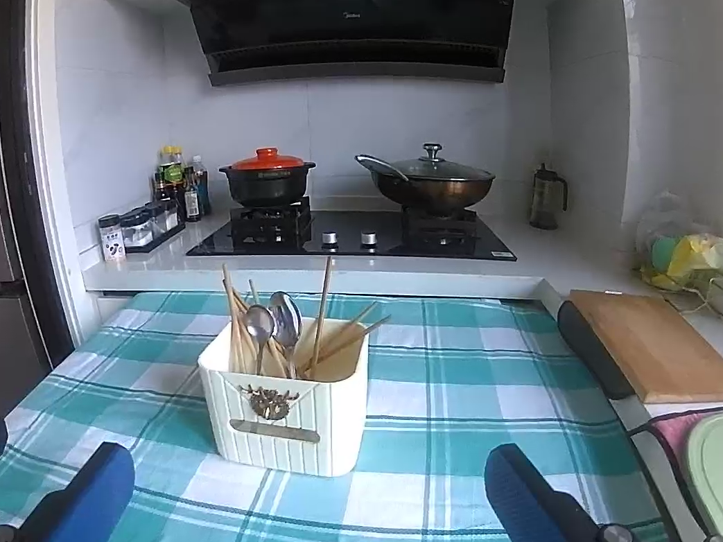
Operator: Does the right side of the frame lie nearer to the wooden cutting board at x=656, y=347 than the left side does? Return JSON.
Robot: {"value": "yes"}
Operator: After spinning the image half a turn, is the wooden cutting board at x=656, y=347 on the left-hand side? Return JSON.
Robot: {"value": "yes"}
